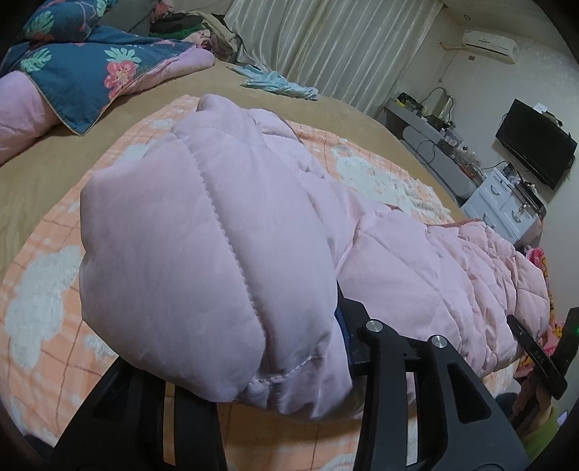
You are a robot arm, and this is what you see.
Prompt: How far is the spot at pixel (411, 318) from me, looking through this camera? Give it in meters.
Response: Looks like 0.103 m.

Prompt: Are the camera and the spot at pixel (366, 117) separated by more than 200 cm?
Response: Nope

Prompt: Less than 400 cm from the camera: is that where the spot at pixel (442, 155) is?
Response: Yep

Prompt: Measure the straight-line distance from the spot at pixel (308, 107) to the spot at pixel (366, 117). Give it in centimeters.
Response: ~77.8 cm

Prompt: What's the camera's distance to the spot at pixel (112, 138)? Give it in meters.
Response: 0.322 m.

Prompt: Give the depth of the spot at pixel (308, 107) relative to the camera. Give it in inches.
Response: Its depth is about 36.6 in.

